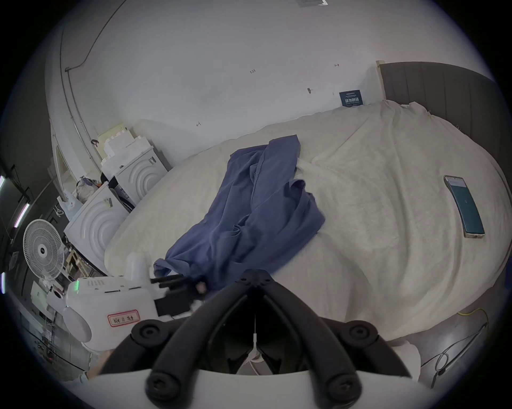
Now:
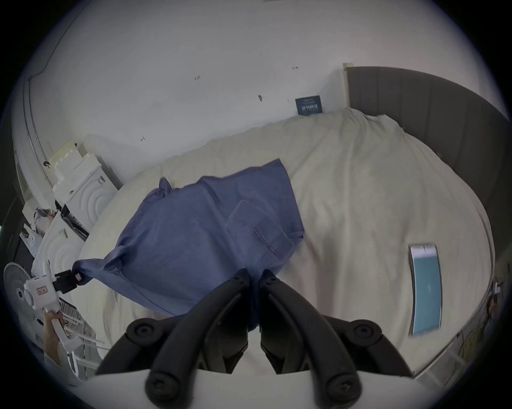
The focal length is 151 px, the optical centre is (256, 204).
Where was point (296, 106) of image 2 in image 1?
[341, 99]
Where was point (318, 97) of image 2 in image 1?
[358, 91]
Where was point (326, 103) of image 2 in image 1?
[365, 96]
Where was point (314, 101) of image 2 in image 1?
[355, 94]
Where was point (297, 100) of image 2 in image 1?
[340, 93]
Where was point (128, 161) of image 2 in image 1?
[180, 145]
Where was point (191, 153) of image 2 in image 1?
[248, 135]
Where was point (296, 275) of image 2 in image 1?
[370, 183]
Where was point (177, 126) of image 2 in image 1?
[232, 113]
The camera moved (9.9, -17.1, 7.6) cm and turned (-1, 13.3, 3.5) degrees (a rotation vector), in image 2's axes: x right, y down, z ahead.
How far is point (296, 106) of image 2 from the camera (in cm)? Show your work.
Match in image 1: (341, 99)
Lens distortion: too large to triangulate
Depth by eye: about 85.8 cm
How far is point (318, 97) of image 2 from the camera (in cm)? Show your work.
Match in image 1: (358, 91)
Lens distortion: too large to triangulate
Depth by eye: about 79.7 cm
